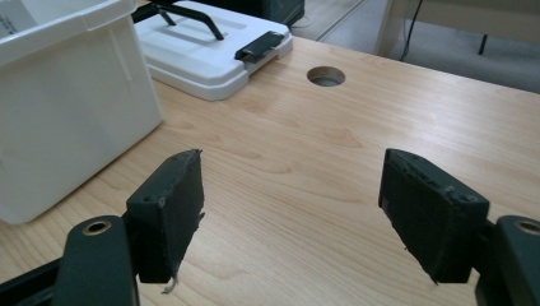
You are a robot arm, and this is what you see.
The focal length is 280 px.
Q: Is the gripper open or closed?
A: The gripper is open.
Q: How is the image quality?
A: Slightly soft and grainy, but clear enough
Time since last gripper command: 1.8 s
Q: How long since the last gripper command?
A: 1.8 s
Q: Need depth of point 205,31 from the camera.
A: About 38.9 centimetres
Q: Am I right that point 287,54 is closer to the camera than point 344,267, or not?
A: No
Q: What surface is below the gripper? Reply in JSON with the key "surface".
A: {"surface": "light wood-grain tabletop"}
